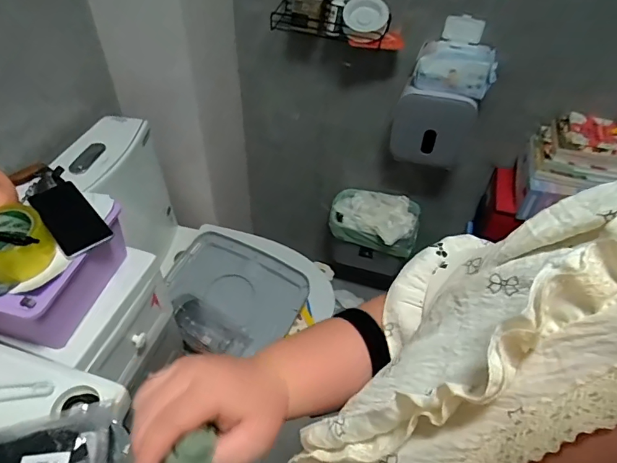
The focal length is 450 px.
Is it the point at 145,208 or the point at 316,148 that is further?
the point at 316,148

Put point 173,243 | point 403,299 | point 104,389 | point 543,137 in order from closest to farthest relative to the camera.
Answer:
1. point 403,299
2. point 104,389
3. point 543,137
4. point 173,243

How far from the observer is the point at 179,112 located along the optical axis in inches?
51.20

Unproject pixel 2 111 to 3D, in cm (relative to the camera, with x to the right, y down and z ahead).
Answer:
(-63.8, -25.0, 90.0)

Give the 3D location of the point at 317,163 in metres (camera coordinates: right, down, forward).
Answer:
(0.028, -0.235, 1.539)

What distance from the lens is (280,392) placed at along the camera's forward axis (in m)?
0.329

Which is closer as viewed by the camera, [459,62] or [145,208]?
[459,62]

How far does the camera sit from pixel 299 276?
1.058 m

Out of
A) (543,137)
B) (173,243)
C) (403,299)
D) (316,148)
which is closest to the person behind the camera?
(403,299)

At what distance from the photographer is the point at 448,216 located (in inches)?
60.85

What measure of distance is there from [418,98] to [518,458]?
3.449 ft

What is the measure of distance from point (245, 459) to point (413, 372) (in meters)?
0.119

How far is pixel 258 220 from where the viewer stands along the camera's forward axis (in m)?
1.653

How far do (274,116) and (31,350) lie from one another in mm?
1004

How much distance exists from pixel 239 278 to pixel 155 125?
55.0 centimetres

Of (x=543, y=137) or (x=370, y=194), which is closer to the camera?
(x=543, y=137)

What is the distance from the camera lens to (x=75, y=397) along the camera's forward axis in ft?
1.978

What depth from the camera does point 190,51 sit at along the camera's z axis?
1.163 m

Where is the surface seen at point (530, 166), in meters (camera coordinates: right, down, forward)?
(0.566, -0.167, 1.175)

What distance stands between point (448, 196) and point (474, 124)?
327mm

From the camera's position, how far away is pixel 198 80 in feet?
4.082

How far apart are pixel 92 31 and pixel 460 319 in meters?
1.133

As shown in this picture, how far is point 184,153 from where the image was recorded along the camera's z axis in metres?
1.396
